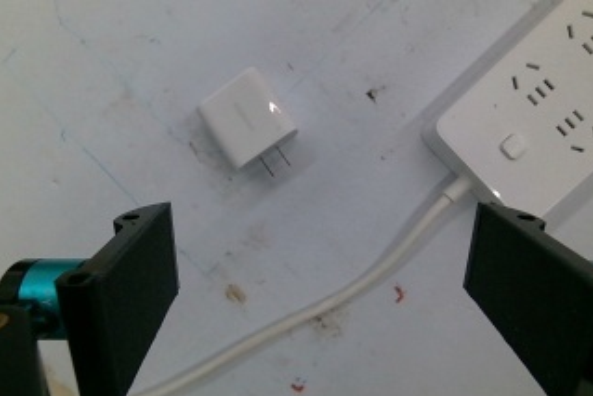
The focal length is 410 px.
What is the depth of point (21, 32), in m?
0.28
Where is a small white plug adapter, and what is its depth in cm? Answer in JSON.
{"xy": [248, 116], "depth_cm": 25.3}
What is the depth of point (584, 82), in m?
0.23
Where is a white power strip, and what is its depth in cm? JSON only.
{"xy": [571, 103], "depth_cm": 23.5}
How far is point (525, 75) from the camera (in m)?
0.23
